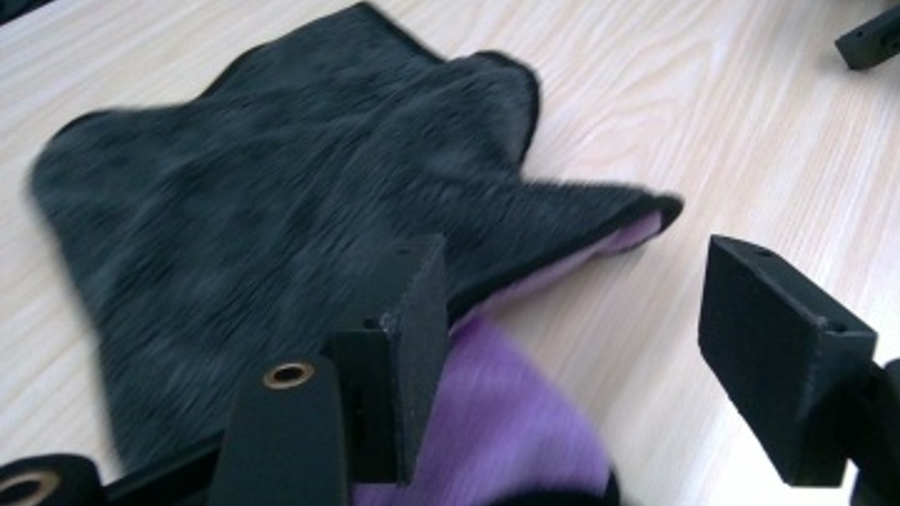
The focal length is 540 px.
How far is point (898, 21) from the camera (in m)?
0.27
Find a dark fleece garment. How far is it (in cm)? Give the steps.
Position in the image: (225, 200)
Edges: (85, 304), (538, 95)
Apparent span = √((538 − 85)² + (304 − 95)²) = 499 px
Physical span ≈ 20.2 cm
Distance from the camera = focal length × physical span ÷ apparent span = 540 × 20.2 ÷ 499 = 21.9 cm
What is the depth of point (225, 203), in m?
0.23
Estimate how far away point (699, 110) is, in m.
0.27
